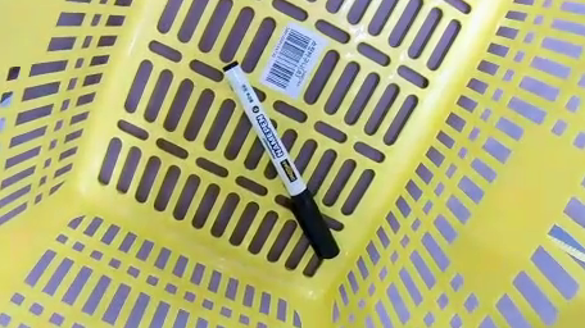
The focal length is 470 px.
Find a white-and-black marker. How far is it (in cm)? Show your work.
Location: (280, 158)
Endpoints: (230, 65), (331, 258)
Span in pixels = √((331 − 230)² + (258 − 65)²) = 218 px
True span ≈ 13.6 cm
Distance = focal length × true span ÷ span in pixels = 470 × 13.6 ÷ 218 = 29.3 cm
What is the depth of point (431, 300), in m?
0.21
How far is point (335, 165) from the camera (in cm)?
28.4
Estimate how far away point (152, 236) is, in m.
0.29
